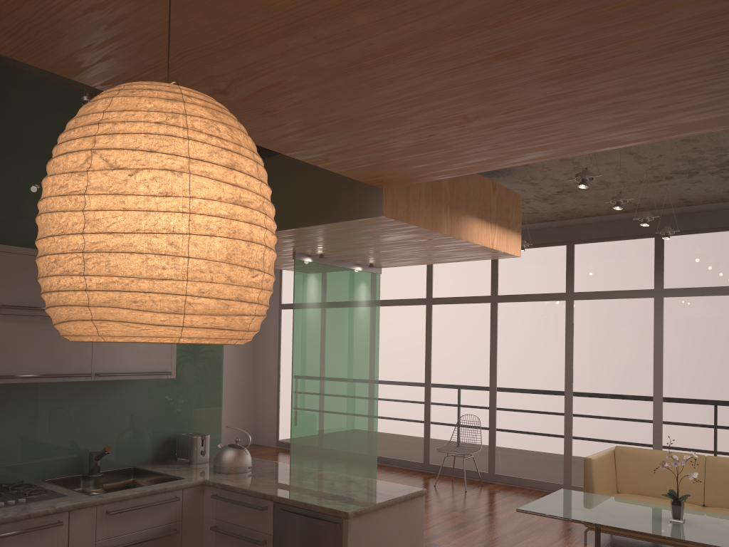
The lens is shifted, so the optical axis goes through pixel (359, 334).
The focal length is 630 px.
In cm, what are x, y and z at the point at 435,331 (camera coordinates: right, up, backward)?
(108, 4, -896)

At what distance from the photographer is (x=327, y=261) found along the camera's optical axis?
19.9 feet

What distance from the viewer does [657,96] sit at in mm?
2528

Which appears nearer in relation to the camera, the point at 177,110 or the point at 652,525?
the point at 177,110

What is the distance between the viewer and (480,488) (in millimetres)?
7959

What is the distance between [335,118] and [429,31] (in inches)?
34.0

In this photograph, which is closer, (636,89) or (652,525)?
(636,89)

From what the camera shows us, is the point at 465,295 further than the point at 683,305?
Yes

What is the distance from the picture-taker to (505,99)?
2586 mm

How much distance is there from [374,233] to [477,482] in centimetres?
476

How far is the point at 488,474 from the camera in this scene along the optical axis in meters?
8.38

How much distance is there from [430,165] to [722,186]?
13.5ft

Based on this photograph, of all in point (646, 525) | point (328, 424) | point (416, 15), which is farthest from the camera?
point (328, 424)

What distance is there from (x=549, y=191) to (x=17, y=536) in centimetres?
551

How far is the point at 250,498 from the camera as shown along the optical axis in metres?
3.76

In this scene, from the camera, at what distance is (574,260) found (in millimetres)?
7742

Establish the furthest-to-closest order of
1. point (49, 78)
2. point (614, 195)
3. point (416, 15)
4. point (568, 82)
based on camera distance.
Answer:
point (614, 195), point (49, 78), point (568, 82), point (416, 15)

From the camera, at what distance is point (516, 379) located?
8.18 m

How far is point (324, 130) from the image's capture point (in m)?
3.00

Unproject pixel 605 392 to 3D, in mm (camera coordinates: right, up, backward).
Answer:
(2921, -692, -7475)

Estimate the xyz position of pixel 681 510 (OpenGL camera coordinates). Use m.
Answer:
(2.28, -1.25, -4.46)

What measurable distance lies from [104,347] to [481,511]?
455 centimetres

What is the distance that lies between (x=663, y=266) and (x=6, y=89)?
6.52m
